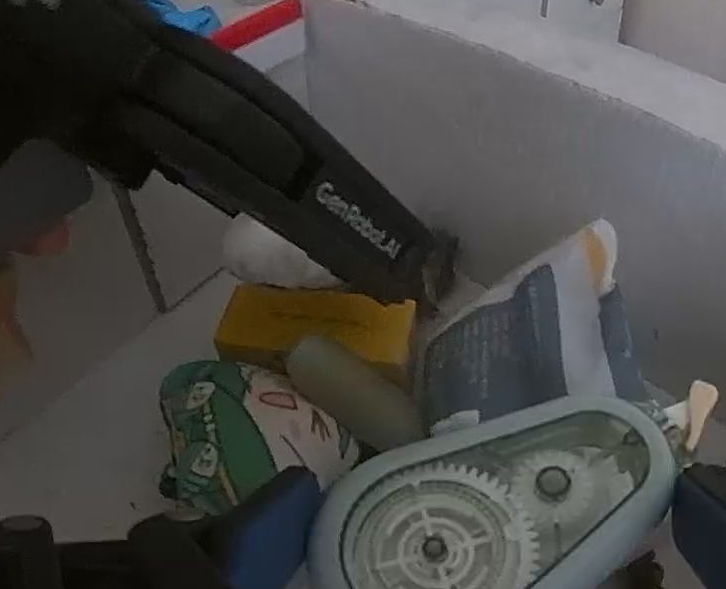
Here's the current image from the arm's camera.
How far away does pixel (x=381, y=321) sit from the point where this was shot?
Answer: 26.4 centimetres.
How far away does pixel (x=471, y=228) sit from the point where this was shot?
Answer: 29.9 centimetres.
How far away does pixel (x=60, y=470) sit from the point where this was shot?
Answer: 27.2 centimetres.
